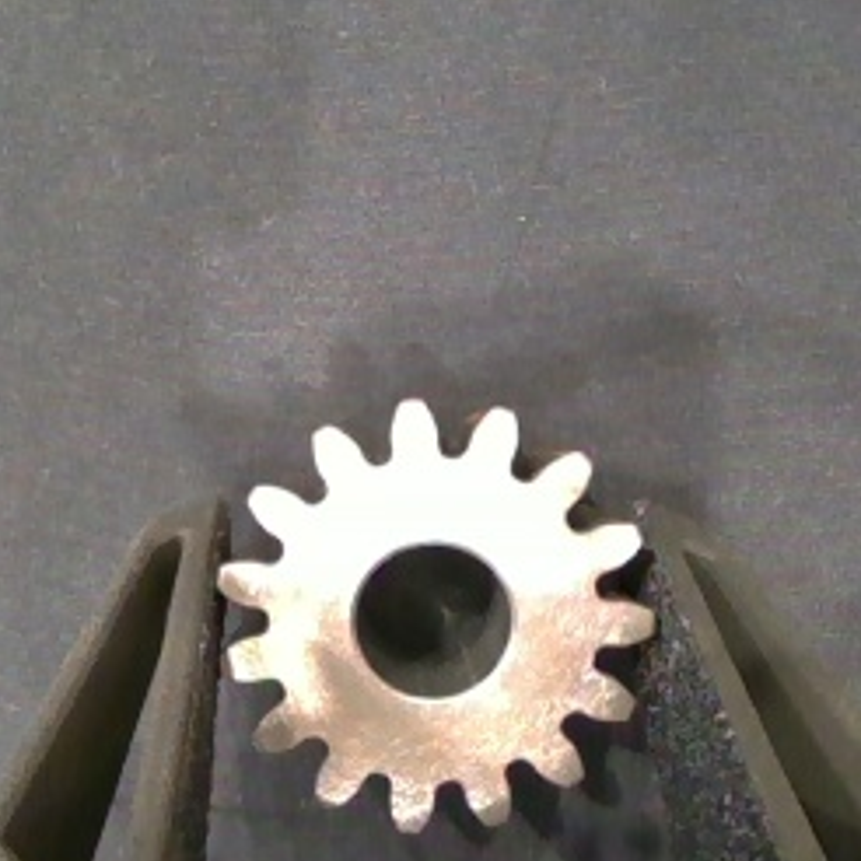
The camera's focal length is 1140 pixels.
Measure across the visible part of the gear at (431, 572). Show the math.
Physical span ~ 3.6 cm
Endpoints: (411, 400), (457, 782)
Apparent span = sqrt((457 - 411)**2 + (782 - 400)**2) = 385 px
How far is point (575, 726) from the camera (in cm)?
13.7
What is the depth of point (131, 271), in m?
0.131
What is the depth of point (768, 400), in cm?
13.2
